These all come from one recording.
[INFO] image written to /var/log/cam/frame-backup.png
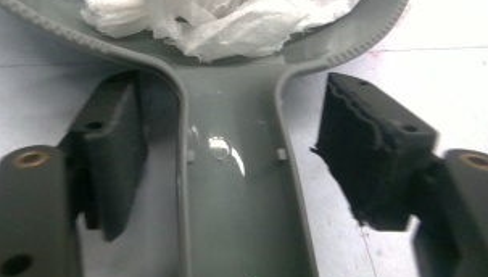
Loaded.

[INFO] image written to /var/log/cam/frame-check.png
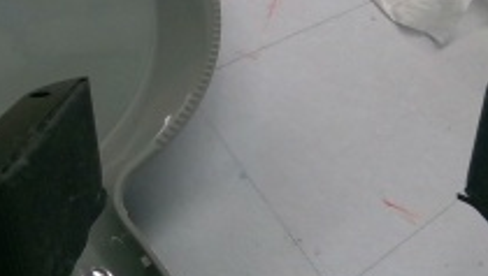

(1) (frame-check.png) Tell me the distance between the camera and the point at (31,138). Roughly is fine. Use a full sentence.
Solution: The z-distance from the camera to the point at (31,138) is 8 cm.
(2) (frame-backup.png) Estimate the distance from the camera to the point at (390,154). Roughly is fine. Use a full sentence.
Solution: The photo places the point at (390,154) at a depth of 8 cm.
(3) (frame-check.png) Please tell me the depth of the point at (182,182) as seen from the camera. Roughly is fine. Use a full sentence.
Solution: The distance between the lens and the point at (182,182) is 17 cm.
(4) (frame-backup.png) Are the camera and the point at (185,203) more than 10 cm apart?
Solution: no
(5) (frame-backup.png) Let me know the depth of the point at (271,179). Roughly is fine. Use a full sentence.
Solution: The distance between the lens and the point at (271,179) is 9 cm.
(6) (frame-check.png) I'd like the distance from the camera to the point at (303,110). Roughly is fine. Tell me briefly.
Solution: The point at (303,110) is at a depth of 19 cm.
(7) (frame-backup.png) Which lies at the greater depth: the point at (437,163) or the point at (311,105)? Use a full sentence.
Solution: Between the point at (437,163) and the point at (311,105), the object deeper in the scene is the point at (311,105).
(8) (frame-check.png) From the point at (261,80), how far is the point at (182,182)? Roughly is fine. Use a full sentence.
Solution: In the real scene, the point at (261,80) and the point at (182,182) are separated by 5 cm, point to point.
